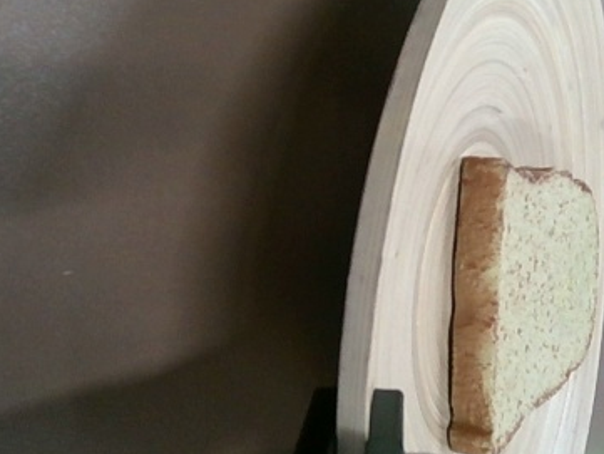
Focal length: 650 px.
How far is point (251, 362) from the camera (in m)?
0.201
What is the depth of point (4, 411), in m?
0.139
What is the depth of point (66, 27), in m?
0.143
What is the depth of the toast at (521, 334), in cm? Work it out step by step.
Real size ≈ 10.8 cm
Endpoints: (517, 431), (530, 168)
Apparent size = √((530 - 517)² + (431 - 168)²) = 263 px
Distance = focal length · real size / apparent size = 650 · 10.8 / 263 = 26.7 cm
